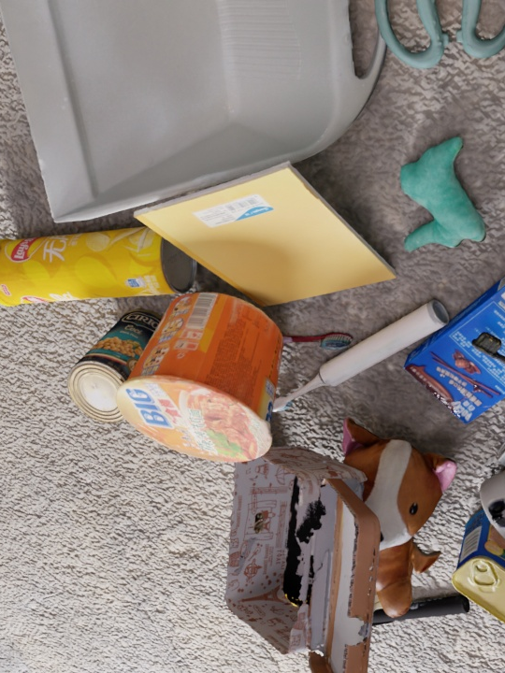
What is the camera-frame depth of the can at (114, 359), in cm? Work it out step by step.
Edges: (140, 309), (97, 421)
Actual span across the view ≈ 12.3 cm
Apparent span = √((140 − 97)² + (421 − 309)²) = 120 px
Focal length ≈ 860 px
Distance = focal length × actual span / apparent span = 860 × 12.3 / 120 = 88.2 cm
